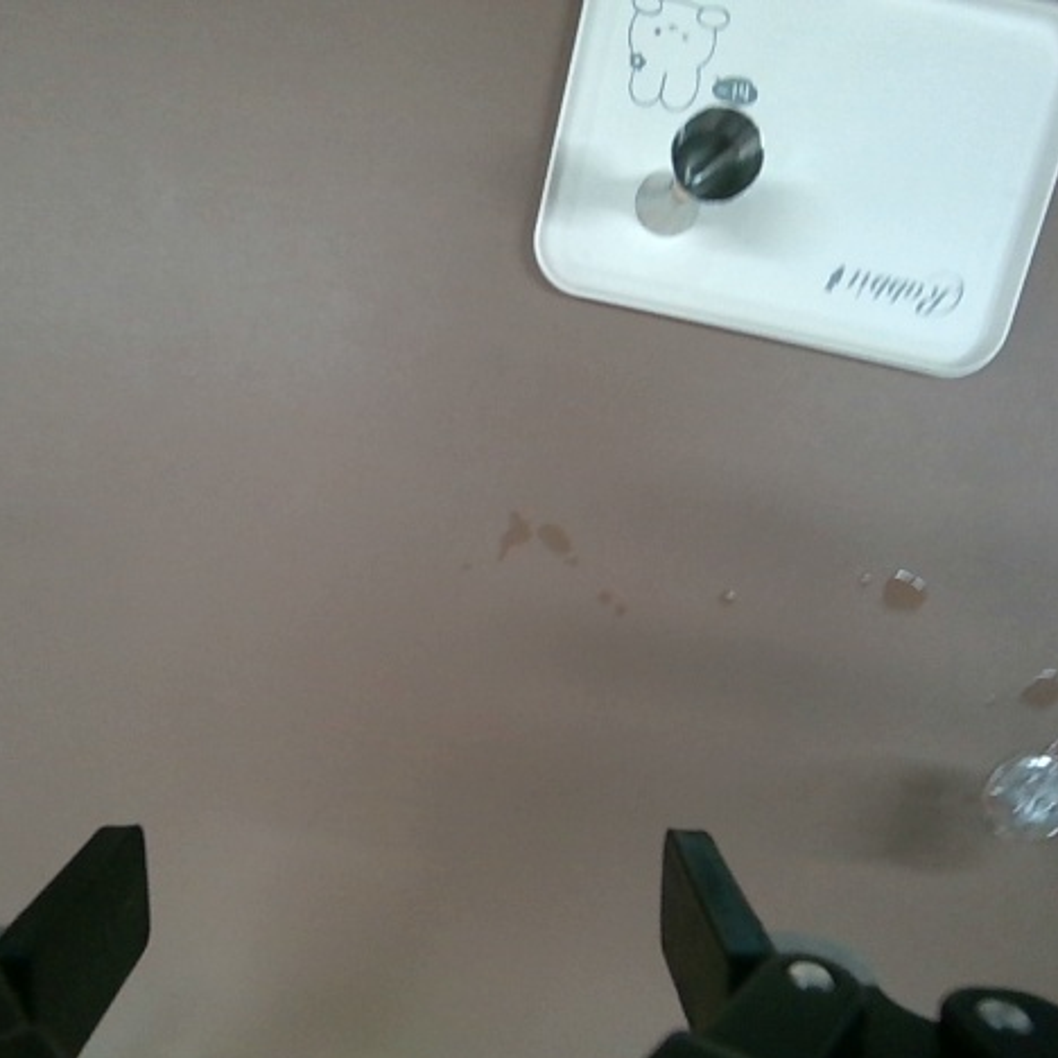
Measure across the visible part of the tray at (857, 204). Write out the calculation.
True size: about 31.1 cm
Opposite edges: (564, 95), (1050, 200)
Apparent size = sqrt((1050 - 564)^2 + (200 - 95)^2) = 497 px
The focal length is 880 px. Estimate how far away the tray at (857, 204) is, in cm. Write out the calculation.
Distance from the camera = focal length * true size / apparent size = 880 * 31.1 / 497 = 55.1 cm
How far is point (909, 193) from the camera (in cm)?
54.6
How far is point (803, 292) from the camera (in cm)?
55.8
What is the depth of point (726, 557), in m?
0.594
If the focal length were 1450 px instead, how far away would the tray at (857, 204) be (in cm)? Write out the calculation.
Distance from the camera = focal length * true size / apparent size = 1450 * 31.1 / 497 = 90.7 cm
